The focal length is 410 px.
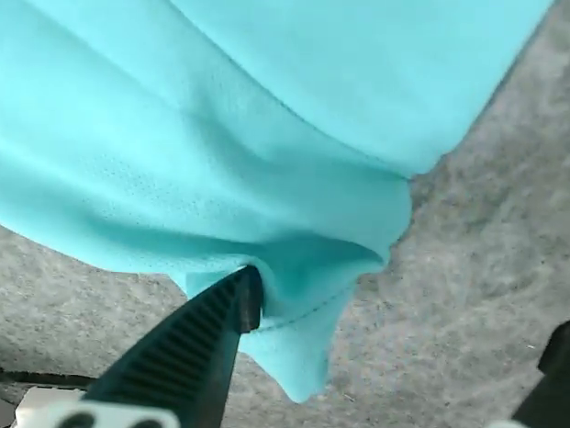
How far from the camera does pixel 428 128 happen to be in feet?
0.349

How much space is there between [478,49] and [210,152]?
0.237 ft

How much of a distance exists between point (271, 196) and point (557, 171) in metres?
0.082

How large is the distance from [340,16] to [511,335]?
13.7 cm

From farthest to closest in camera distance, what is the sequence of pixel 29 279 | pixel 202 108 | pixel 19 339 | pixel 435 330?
pixel 19 339
pixel 29 279
pixel 435 330
pixel 202 108

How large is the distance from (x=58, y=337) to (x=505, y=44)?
0.762 feet

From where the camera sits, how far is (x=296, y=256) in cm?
13.0

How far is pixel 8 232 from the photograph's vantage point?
0.563ft

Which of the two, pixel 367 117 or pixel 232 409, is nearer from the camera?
pixel 367 117

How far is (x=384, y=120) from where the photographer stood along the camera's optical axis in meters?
0.107

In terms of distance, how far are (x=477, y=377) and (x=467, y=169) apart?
0.355 feet

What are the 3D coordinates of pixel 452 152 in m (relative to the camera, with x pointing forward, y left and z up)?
(0.119, -0.048, 0.018)

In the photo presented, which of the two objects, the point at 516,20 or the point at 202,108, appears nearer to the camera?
the point at 516,20

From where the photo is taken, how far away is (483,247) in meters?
0.137

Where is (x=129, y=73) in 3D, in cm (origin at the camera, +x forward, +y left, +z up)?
(11.2, 4.2, 3.7)

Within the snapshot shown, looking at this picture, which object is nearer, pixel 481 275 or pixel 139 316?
pixel 481 275

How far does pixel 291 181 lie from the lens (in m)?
0.120

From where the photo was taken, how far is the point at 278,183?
0.120m

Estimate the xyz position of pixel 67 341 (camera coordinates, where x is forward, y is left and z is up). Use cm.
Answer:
(21.8, 11.3, -6.6)

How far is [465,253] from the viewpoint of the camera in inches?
5.52

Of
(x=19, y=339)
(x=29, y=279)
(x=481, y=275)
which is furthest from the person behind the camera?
(x=19, y=339)

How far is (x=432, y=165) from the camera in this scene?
11.9 cm

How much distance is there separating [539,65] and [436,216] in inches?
2.00
